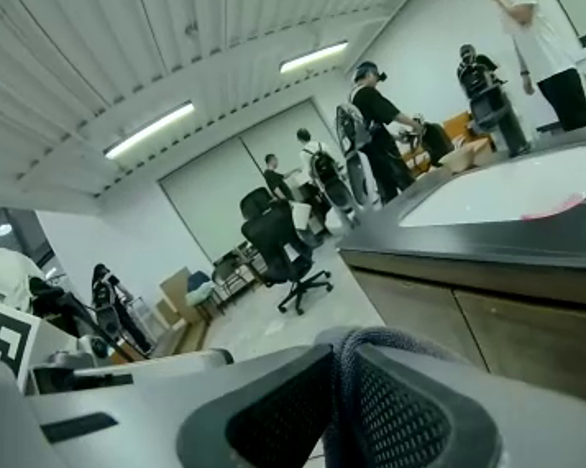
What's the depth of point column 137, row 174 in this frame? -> 14.0 ft
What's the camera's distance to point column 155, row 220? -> 14.5 ft
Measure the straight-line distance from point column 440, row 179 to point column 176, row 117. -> 10.3 ft
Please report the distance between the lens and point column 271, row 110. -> 15.2 ft
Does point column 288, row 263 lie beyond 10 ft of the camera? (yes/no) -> no
